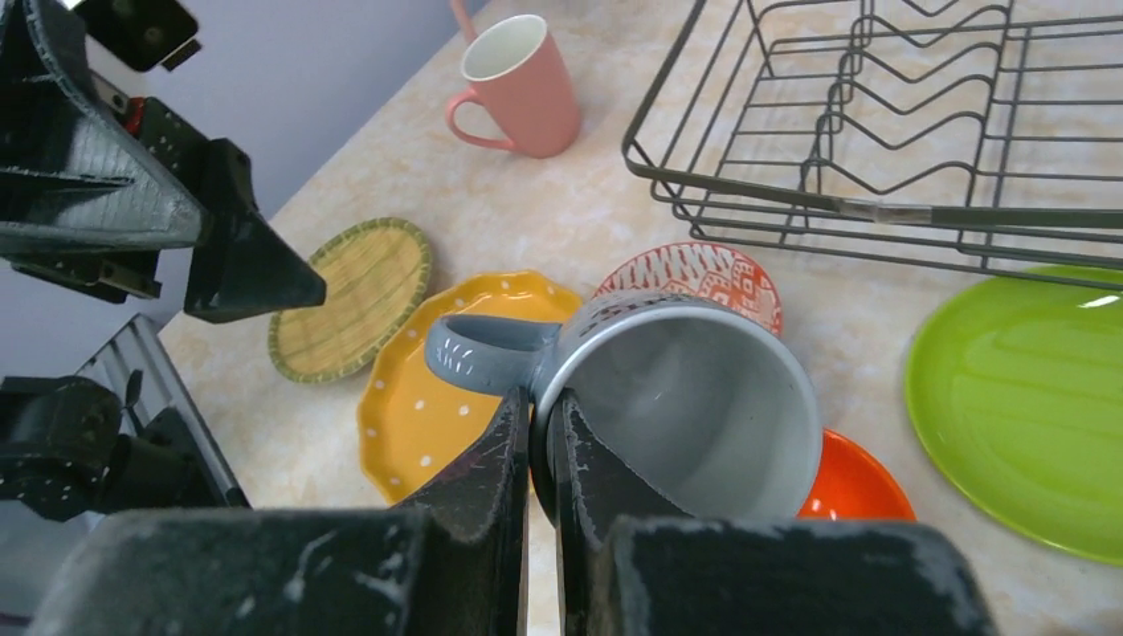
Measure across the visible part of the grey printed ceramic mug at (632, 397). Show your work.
True span ≈ 9.5 cm
Opposite edges: (434, 371), (820, 422)
Span in pixels = sqrt((820 - 434)^2 + (422 - 371)^2) = 389 px
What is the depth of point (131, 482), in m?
0.45
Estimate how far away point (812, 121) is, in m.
0.44
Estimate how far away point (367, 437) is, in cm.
42.2
